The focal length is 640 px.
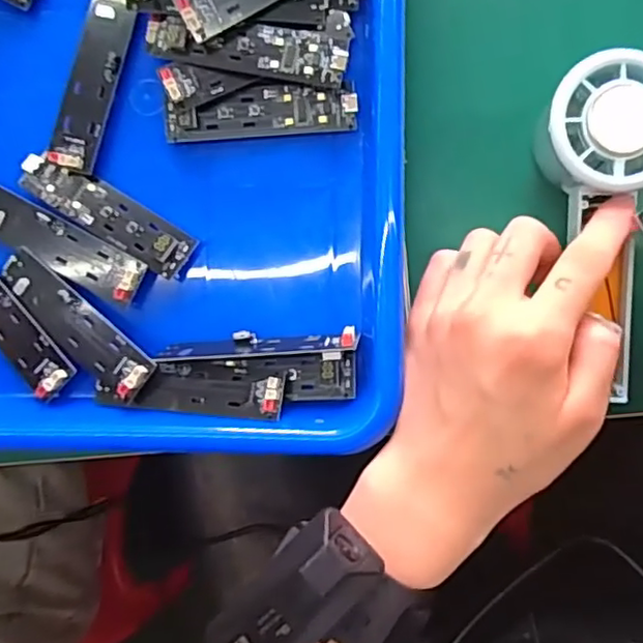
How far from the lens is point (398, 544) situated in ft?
0.869

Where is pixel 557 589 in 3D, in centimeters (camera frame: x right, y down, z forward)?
(13.4, 14.9, 34.8)

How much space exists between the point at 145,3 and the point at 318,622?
0.914 feet

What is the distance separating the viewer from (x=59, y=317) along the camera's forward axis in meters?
0.325

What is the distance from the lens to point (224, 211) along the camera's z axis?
1.045ft

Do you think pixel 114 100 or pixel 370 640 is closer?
pixel 370 640

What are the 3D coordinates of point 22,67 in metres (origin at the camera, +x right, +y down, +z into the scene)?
(-0.147, -0.128, 0.338)

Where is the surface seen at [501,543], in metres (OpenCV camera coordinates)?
(0.131, 0.157, 0.448)

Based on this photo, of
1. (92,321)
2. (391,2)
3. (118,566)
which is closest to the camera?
(391,2)

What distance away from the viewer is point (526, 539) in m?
0.447

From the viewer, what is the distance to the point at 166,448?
0.298m

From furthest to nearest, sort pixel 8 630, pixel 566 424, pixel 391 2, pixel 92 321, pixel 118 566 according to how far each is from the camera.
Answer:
pixel 118 566 > pixel 8 630 > pixel 92 321 > pixel 391 2 > pixel 566 424

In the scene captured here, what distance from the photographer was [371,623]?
26.4 cm

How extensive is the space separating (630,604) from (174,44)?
370mm

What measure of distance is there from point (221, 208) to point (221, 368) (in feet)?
0.254

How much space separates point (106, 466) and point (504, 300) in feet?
2.054

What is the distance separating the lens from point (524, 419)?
0.800ft

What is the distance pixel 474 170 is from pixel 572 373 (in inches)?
5.00

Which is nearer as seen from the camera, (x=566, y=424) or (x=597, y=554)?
(x=566, y=424)

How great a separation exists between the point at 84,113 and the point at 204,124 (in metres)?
0.060

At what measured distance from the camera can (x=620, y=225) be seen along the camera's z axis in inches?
9.84

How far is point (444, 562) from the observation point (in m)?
0.268

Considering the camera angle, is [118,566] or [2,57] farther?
[118,566]
